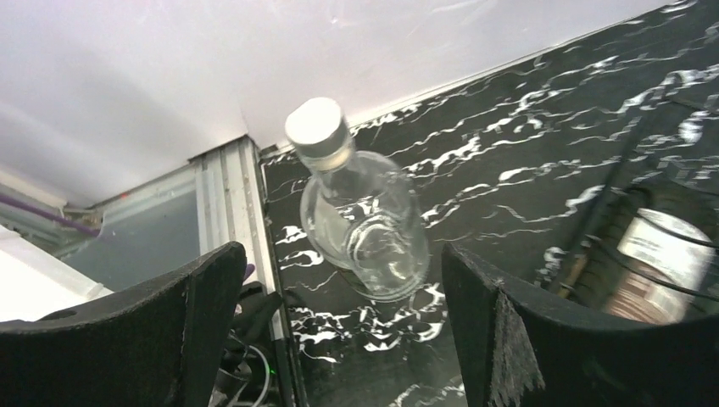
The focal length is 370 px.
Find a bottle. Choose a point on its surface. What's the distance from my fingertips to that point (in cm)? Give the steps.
Where the fingertips would meet: at (340, 250), depth ≈ 14.9 cm
Bottle: at (359, 225), depth ≈ 26.2 cm
Forward = object depth − fingertip depth = 26.2 − 14.9 = 11.3 cm
Right of the fingertips ≈ 0.8 cm
Down from the fingertips ≈ -0.5 cm
Total distance = √(forward² + right² + down²) = √(11.3² + 0.8² + (-0.5)²) = 11.3 cm
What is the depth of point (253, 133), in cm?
52.6
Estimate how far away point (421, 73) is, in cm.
49.3
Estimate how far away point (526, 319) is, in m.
0.076
